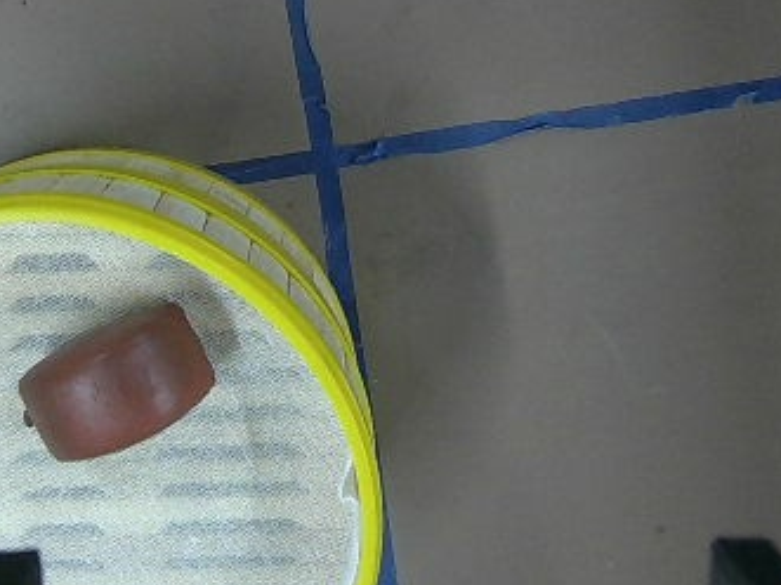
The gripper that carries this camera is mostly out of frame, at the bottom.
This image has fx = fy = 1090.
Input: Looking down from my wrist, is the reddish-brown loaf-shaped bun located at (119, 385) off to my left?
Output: yep
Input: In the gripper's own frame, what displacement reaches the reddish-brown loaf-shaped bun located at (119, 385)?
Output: 6.9 centimeters to the left / 3.1 centimeters down / 20.2 centimeters forward
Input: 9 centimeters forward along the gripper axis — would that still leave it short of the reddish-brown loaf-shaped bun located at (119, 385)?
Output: yep
